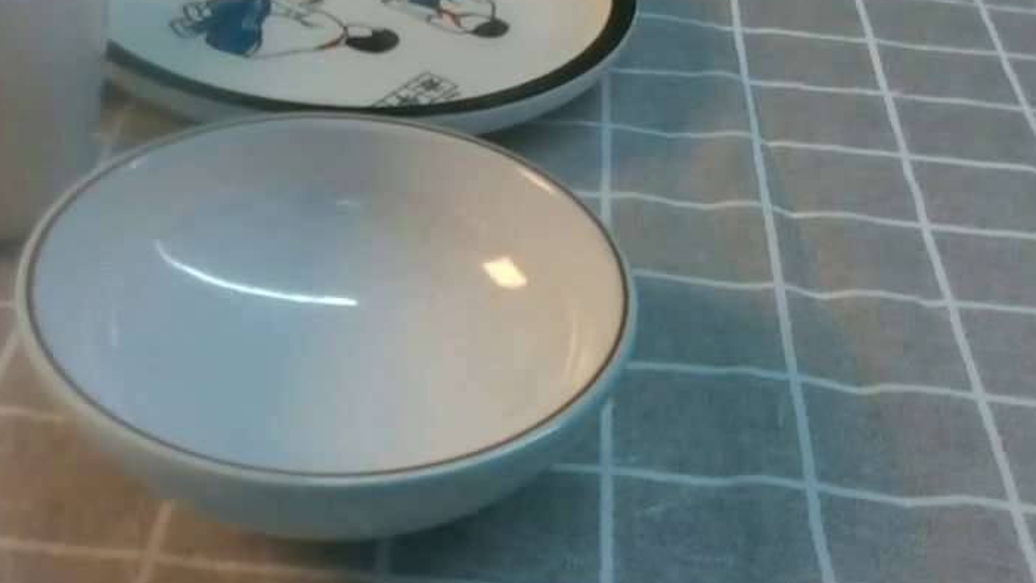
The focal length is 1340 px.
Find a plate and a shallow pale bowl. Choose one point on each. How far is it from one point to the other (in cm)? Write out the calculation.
Plate: at (403, 0), depth ≈ 45.0 cm
Shallow pale bowl: at (325, 303), depth ≈ 32.8 cm
Difference across the image ≈ 11.4 cm
Depth difference = 45.0 - 32.8 = 12.2 cm
Distance = √(difference across the image² + depth difference²) = √(11.4² + 12.2²) = 16.7 cm
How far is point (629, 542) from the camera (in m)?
0.292
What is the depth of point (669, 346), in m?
0.342
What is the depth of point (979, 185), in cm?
41.2
